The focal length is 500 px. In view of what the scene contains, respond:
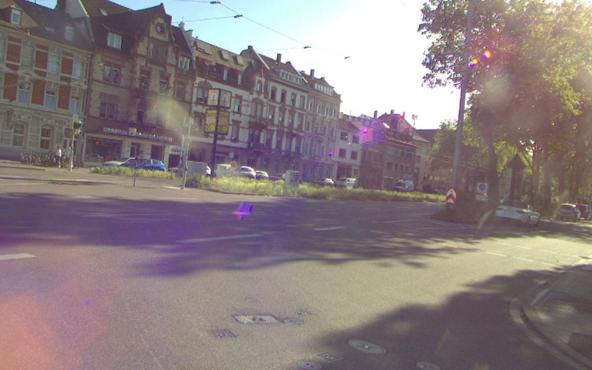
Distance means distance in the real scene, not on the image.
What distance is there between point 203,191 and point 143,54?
34.0 meters

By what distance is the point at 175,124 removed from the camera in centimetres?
6025

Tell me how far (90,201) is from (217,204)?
5557 millimetres

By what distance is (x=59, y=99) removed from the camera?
47.9 metres

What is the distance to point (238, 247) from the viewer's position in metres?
9.78

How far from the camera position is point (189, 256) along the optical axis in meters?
8.30

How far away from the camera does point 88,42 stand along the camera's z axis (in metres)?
50.3

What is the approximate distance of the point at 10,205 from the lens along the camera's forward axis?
11.9m

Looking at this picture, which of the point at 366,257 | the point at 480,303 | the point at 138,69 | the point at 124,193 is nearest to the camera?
the point at 480,303

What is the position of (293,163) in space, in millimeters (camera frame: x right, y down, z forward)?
(-445, -3271, 78610)

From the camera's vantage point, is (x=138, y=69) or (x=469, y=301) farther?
(x=138, y=69)

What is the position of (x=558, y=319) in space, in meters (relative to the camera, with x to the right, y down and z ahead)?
(3.50, 1.73, 6.77)

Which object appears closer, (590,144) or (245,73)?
(590,144)

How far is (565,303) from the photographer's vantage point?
794 cm

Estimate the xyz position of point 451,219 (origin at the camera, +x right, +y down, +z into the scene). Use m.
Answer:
(8.05, 1.73, 26.13)

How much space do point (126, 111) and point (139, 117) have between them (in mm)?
6838

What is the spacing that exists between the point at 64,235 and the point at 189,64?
179ft

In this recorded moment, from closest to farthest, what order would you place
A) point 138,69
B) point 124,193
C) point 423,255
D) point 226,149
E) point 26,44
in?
point 423,255 → point 124,193 → point 26,44 → point 138,69 → point 226,149

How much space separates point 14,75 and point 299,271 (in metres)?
45.4

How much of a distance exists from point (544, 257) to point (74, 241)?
13050 millimetres

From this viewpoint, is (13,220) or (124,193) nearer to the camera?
(13,220)

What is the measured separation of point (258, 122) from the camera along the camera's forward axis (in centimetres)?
7202

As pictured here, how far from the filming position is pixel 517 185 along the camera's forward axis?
46.2 metres
